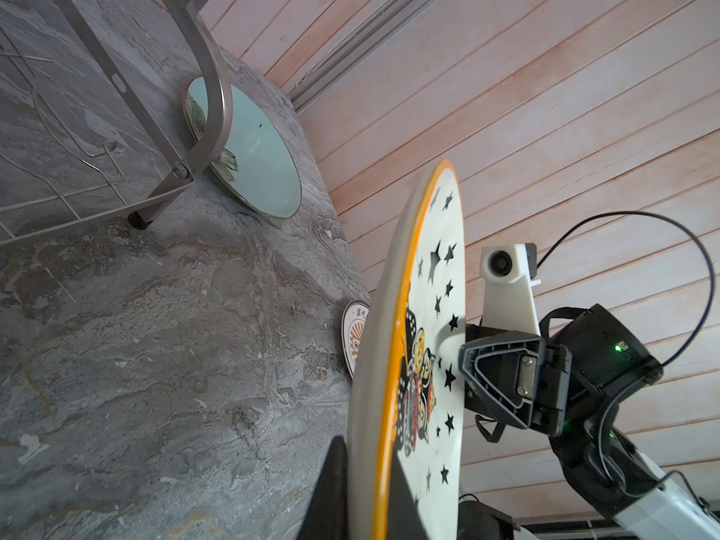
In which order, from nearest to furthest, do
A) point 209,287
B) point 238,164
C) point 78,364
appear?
point 78,364, point 209,287, point 238,164

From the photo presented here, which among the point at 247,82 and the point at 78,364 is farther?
the point at 247,82

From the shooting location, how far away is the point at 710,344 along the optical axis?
0.487 metres

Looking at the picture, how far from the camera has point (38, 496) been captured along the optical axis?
0.164m

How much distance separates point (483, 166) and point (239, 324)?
50.6 cm

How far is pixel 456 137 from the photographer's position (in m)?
0.587

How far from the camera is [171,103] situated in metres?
0.356

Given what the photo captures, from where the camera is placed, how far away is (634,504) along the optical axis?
0.267 metres

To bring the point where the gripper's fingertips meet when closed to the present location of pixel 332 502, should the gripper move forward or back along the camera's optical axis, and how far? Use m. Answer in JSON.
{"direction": "back", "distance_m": 0.028}

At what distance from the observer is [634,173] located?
502mm

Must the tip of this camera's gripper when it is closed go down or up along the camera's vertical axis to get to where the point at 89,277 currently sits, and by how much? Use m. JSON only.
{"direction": "up", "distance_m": 0.047}

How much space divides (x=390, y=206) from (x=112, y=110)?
1.526 feet

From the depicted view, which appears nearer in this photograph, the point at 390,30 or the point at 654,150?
the point at 654,150

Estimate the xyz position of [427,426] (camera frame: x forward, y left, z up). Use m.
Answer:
(0.163, -0.037, -0.080)

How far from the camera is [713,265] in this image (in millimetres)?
478

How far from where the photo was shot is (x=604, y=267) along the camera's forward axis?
1.745 ft

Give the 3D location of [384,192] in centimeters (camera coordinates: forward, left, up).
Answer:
(64.7, -5.1, 15.4)

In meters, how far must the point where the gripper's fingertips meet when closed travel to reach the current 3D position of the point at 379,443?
0.034

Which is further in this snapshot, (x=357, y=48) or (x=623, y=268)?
(x=357, y=48)

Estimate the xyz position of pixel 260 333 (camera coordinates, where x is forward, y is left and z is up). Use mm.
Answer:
(340, 111, -67)

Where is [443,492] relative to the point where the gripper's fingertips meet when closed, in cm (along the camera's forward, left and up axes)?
(8.9, -5.0, -7.6)

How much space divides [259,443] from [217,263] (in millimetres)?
175

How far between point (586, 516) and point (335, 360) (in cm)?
61.1

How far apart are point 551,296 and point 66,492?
2.180 ft

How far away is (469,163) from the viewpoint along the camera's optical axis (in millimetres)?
585

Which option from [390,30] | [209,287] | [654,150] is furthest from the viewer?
[390,30]

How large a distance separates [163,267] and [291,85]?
51.8cm
